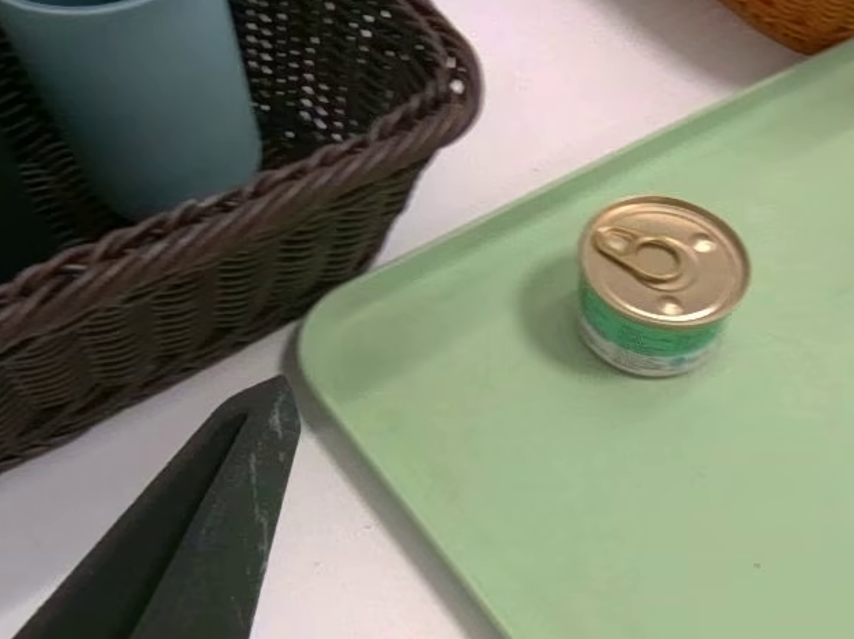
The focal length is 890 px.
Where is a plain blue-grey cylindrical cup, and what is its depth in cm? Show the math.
Location: (150, 4)
Edges: (33, 83), (234, 34)
Size in the image = sqrt((234 - 33)**2 + (83 - 34)**2) = 207 px
True size ~ 6.7 cm
Distance from the camera = focal length * true size / size in the image = 890 * 6.7 / 207 = 28.8 cm
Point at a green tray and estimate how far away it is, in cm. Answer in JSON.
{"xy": [705, 529], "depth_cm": 31.8}
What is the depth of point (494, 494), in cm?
31.9
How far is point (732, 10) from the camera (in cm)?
49.8
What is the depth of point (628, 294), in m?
0.329
